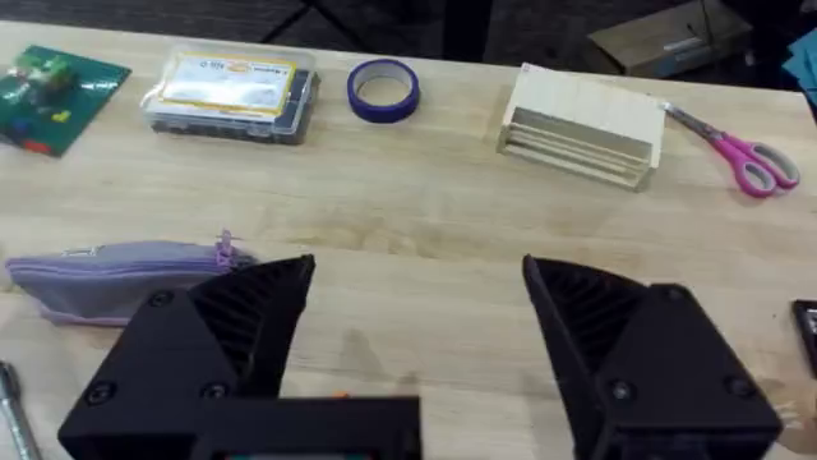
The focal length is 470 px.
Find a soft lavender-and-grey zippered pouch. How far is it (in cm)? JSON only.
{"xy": [92, 283], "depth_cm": 41.8}
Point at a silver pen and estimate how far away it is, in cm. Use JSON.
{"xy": [9, 385], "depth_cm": 44.8}
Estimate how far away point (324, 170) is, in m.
0.59
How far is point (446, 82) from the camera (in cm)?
66.6
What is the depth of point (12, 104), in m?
0.60
